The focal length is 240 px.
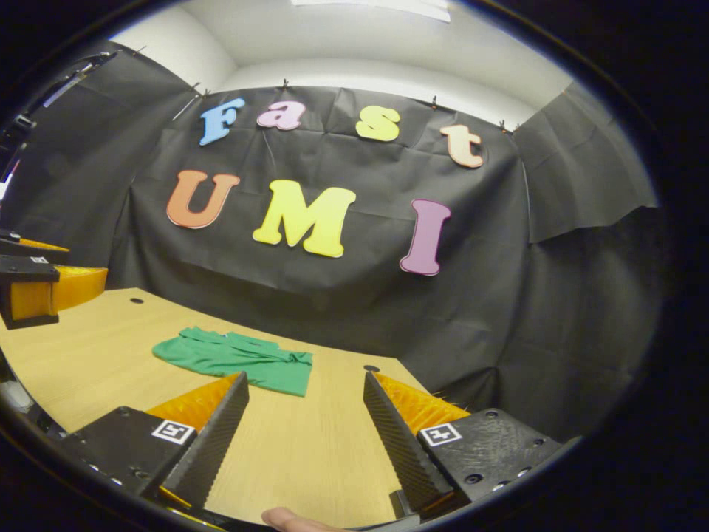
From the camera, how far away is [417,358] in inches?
31.61

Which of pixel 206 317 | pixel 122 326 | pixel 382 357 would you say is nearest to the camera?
pixel 122 326

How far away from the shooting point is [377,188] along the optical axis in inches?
34.17

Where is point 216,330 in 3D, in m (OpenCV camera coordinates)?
(-0.440, 0.240, 0.641)

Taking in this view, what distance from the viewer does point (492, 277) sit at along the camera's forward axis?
810 mm

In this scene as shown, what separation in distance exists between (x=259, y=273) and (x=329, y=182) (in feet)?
1.564

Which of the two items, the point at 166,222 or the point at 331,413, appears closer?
the point at 331,413

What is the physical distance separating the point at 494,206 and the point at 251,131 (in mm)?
1131

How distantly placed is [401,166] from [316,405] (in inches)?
37.79

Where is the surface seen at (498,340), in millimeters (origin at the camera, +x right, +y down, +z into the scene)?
(591, 320, 766)

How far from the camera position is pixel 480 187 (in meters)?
0.836

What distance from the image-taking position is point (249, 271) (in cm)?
78.9

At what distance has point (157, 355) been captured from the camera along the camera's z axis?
358mm

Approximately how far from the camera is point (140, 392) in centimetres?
22.4

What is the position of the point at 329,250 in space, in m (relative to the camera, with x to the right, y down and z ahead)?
(-0.089, -0.061, 0.828)

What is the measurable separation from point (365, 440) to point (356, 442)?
21 mm

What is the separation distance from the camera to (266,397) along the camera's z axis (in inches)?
15.73

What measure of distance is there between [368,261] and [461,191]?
507 millimetres

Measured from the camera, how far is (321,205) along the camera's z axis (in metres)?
0.851

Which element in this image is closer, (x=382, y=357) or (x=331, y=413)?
(x=331, y=413)

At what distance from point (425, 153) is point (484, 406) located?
3.912 ft

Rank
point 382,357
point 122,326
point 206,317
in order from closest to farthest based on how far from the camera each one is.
point 122,326, point 206,317, point 382,357

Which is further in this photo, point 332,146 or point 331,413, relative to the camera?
point 332,146
